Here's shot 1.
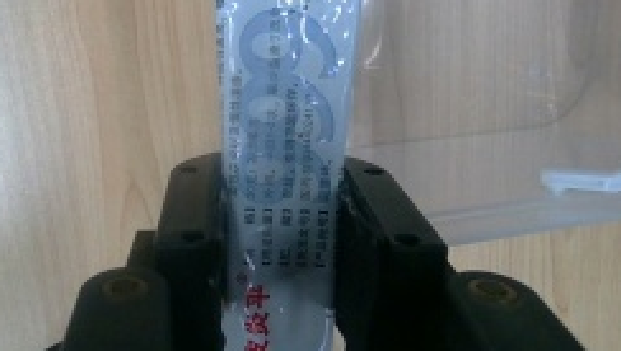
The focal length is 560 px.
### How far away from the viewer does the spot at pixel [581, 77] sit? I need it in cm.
roughly 29.6 centimeters

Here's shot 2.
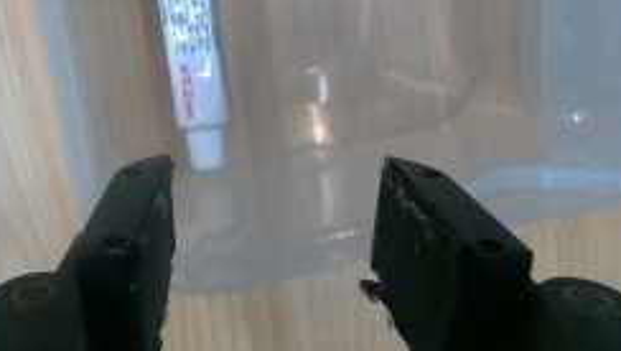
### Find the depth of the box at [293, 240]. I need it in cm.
roughly 26.8 centimeters

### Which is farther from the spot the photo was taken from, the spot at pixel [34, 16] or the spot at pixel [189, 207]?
the spot at pixel [189, 207]

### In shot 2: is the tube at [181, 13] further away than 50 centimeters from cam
no

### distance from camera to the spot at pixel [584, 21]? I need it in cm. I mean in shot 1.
roughly 28.8 centimeters

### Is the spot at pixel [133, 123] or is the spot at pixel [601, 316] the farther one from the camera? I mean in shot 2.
the spot at pixel [133, 123]

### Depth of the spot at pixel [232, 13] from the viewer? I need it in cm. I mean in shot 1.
roughly 7.7 centimeters

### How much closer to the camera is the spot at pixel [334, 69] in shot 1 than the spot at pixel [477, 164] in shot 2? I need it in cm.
21.2 centimeters

